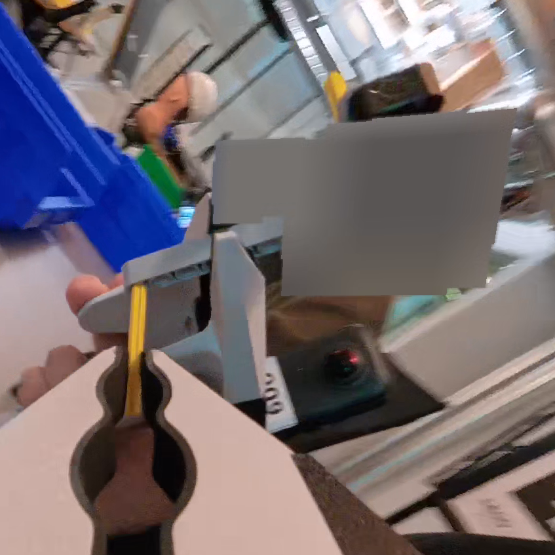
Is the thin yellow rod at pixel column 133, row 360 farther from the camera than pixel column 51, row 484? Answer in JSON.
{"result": true}
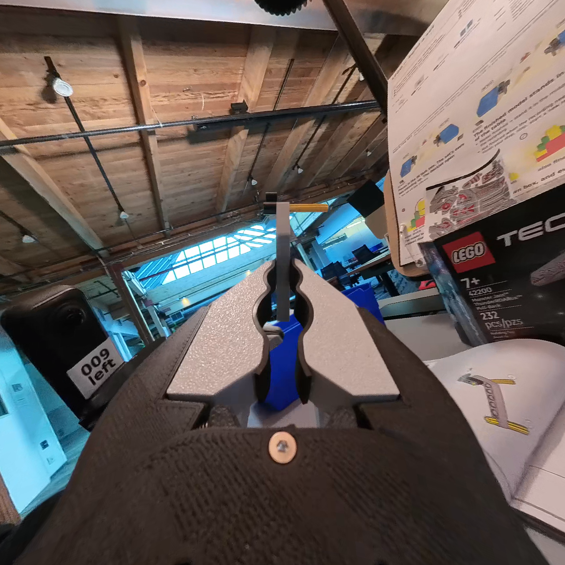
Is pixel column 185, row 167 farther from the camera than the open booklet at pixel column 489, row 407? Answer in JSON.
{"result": true}
